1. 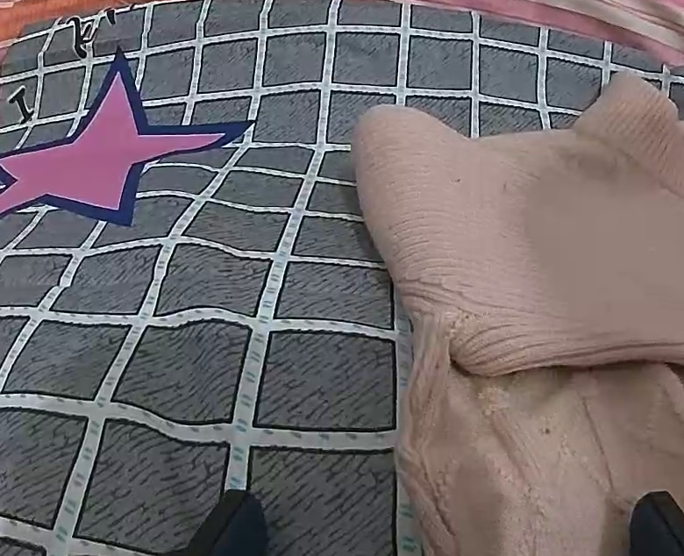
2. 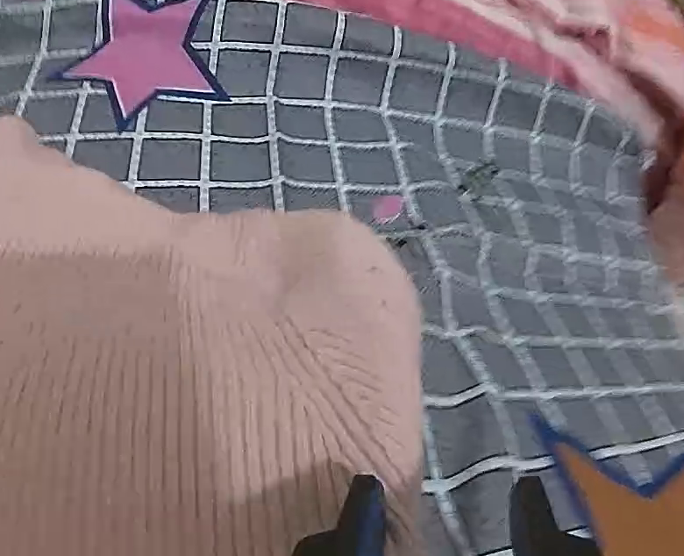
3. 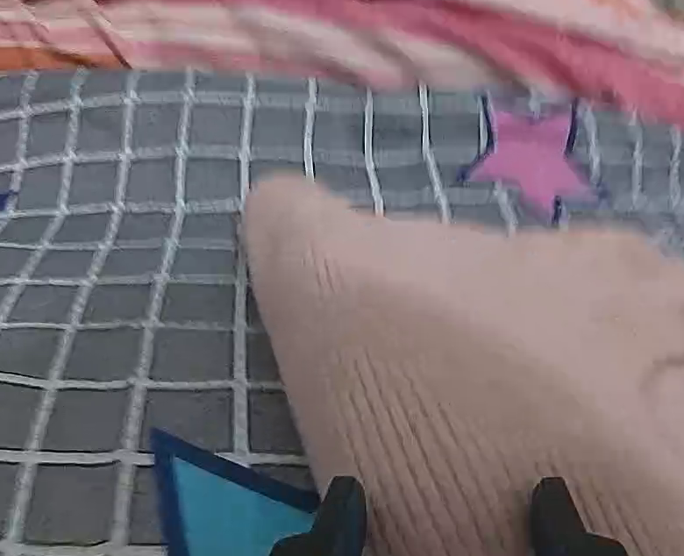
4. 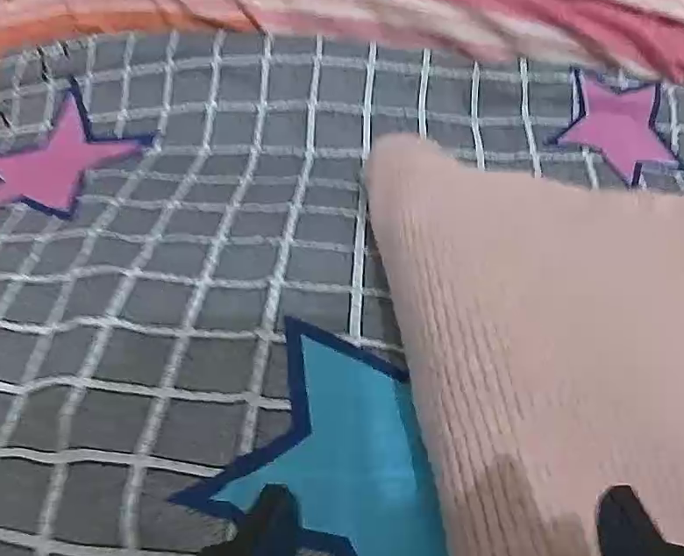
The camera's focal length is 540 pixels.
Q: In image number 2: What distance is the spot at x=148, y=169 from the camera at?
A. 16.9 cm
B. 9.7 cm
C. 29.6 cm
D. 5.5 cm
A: C.
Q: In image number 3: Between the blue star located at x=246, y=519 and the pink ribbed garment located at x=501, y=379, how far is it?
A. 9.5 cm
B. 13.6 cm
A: A.
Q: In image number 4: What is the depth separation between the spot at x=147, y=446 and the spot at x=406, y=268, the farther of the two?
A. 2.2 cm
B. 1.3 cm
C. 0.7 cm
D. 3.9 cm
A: D.
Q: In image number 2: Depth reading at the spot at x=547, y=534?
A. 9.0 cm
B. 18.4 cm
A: A.
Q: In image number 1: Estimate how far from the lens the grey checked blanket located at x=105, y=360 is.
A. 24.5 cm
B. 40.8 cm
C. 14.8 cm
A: C.
